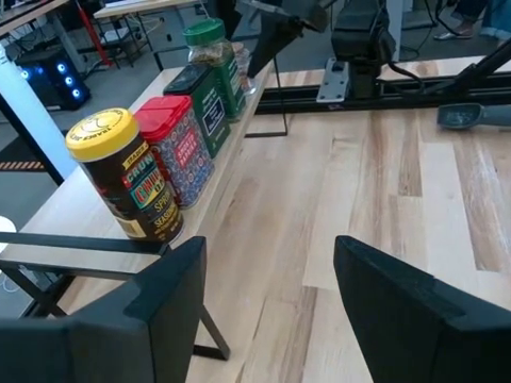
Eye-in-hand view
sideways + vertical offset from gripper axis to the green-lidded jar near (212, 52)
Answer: left: 44 mm, up: 72 mm
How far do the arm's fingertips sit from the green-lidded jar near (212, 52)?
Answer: 299 mm
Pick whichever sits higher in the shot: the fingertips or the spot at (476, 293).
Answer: the fingertips
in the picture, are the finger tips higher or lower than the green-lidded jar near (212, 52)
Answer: lower
